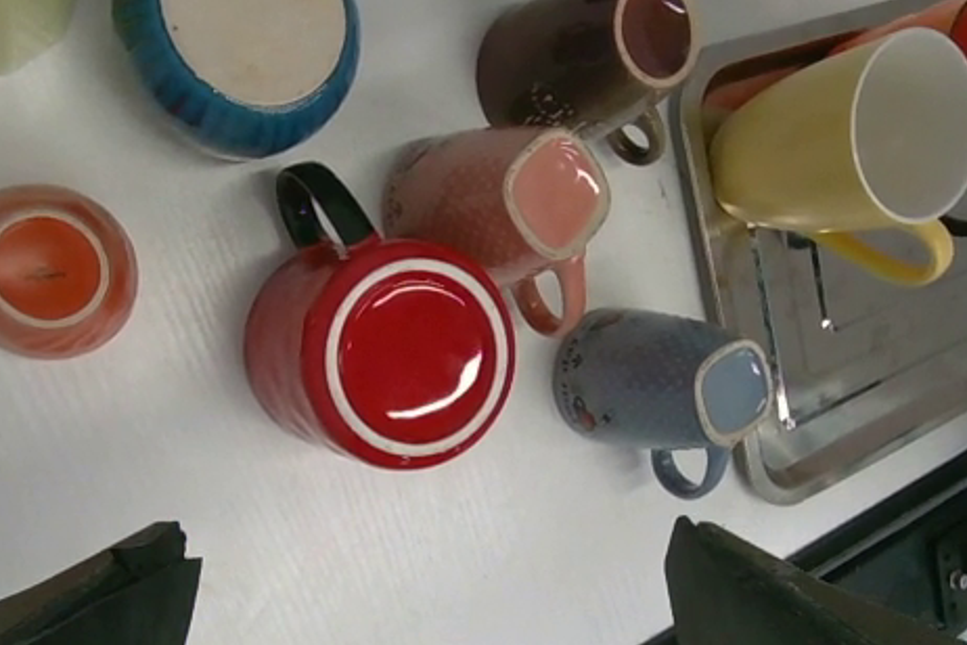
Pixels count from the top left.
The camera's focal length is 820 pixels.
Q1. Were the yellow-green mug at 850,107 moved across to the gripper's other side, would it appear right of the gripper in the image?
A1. no

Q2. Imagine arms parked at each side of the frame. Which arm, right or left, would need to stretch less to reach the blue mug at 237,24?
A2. left

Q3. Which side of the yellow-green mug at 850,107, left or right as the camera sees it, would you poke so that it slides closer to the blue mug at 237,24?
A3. right

